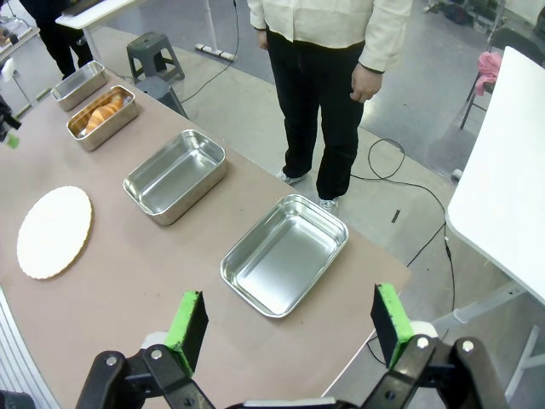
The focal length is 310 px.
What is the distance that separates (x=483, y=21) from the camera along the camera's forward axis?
110.78 inches

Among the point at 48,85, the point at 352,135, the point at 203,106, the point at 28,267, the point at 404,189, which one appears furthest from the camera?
the point at 48,85

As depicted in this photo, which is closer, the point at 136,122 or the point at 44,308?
the point at 44,308

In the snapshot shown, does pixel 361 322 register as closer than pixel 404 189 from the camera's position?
Yes

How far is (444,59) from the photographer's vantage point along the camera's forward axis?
2.39m

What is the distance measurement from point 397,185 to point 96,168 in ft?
4.96

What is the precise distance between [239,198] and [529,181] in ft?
2.29

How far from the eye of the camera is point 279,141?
1.88 meters

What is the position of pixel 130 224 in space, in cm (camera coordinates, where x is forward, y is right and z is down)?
(55.1, -27.5, 2.7)

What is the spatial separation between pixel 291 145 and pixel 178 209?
3.105 ft

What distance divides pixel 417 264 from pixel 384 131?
0.92 meters

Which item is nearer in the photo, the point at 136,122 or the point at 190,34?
the point at 136,122

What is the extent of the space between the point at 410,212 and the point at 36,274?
163.2 cm

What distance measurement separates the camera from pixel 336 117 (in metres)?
1.03

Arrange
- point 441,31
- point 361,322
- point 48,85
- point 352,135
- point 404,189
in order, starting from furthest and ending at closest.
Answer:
point 441,31 → point 48,85 → point 404,189 → point 352,135 → point 361,322

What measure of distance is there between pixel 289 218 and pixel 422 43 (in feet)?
9.99

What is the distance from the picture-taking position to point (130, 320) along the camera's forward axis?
1.487 ft

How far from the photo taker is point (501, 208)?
0.54 m

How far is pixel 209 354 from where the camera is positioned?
42.6 cm

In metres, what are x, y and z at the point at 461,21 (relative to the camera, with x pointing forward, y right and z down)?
(2.942, 2.486, -2.486)

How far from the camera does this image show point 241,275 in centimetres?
49.0

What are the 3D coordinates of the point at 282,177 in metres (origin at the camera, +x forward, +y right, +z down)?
(1.676, 0.050, -0.181)

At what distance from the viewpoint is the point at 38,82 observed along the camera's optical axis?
2472 millimetres
